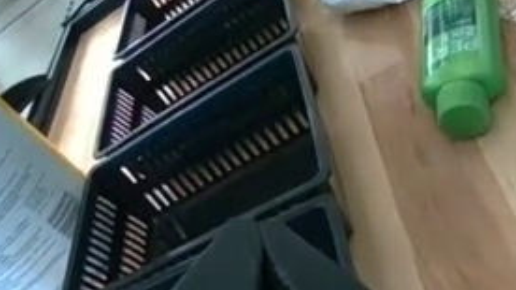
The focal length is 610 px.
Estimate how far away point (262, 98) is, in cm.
35.8
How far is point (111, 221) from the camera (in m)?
0.37
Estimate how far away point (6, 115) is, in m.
0.38
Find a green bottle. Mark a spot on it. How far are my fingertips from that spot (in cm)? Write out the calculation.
Where the fingertips would meet: at (260, 258), depth ≈ 11.0 cm
Green bottle: at (464, 75), depth ≈ 27.8 cm
Ahead = object depth − fingertip depth = 27.8 − 11.0 = 16.8 cm
Right of the fingertips ≈ 11.0 cm
Down from the fingertips ≈ -5.5 cm
Distance = √(ahead² + right² + down²) = √(16.8² + 11.0² + (-5.5)²) = 20.8 cm
